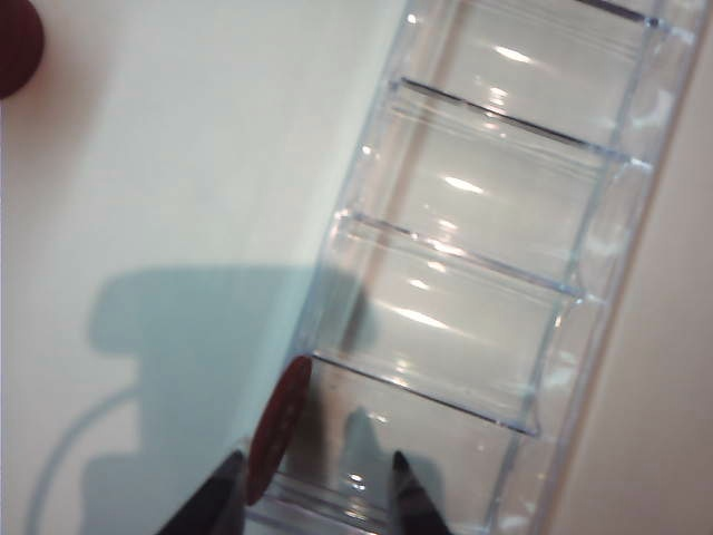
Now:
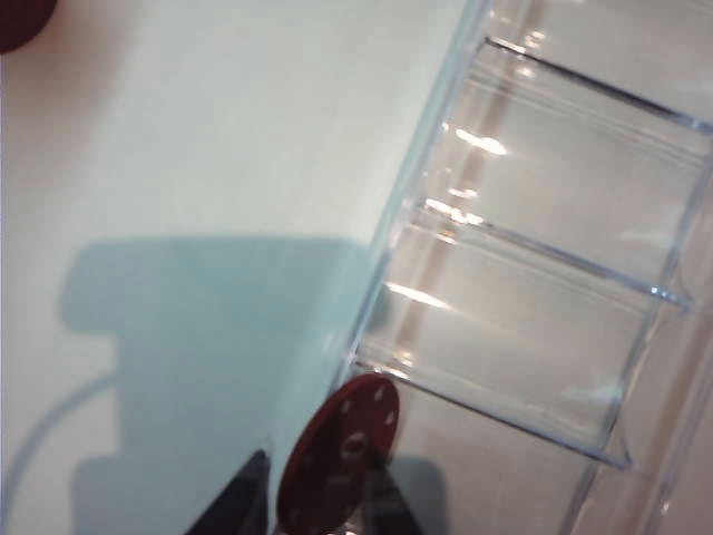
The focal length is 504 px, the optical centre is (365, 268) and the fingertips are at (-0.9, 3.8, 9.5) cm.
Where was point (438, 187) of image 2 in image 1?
[372, 204]
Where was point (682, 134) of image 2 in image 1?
[578, 151]
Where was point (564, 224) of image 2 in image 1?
[481, 232]
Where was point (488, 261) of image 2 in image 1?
[419, 264]
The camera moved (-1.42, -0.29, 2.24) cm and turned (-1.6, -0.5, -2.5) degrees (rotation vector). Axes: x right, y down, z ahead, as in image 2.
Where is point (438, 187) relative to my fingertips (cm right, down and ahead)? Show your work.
Same point in image 1: (372, 204)
Lens distortion: small
Corrected for the turn = (372, 204) rotated by (1.6, 0.5, 2.5) degrees = (380, 190)
Disparity in x = 380 - 438 = -58 px
Pixels from centre = 380 - 365 = 15 px
Depth = (focal length · move right - pixels from centre · move ahead) / disparity = (504 · (-1.42) - 15 · 2.24) / (-58) = (-715.68 - 33.6) / (-58) = -749.28 / (-58) = 12.9 cm
Right of the camera = (x - centre x) · depth / focal length = (438 - 365) · 12.9 / 504 = 1.9 cm
Down from the camera = (y - centre y) · depth / focal length = (187 - 268) · 12.9 / 504 = -2.1 cm
Offset = (right, down, depth) - fingertips = (1.9, -2.1, 12.9) - (-0.9, 3.8, 9.5) = (2.8, -5.9, 3.4) cm
Between the fingers? no
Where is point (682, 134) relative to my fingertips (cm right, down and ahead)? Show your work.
Same point in image 1: (578, 151)
Lens distortion: small
Corrected for the turn = (578, 151) rotated by (1.6, 0.5, 2.5) degrees = (590, 145)
Disparity in x = 590 - 682 = -92 px
Pixels from centre = 590 - 365 = 225 px
Depth = (focal length · move right - pixels from centre · move ahead) / disparity = (504 · (-1.42) - 225 · 2.24) / (-92) = (-715.68 - 504) / (-92) = -1219.68 / (-92) = 13.3 cm
Right of the camera = (x - centre x) · depth / focal length = (682 - 365) · 13.3 / 504 = 8.4 cm
Down from the camera = (y - centre y) · depth / focal length = (134 - 268) · 13.3 / 504 = -3.5 cm
Offset = (right, down, depth) - fingertips = (8.4, -3.5, 13.3) - (-0.9, 3.8, 9.5) = (9.3, -7.3, 3.8) cm
Between the fingers? no
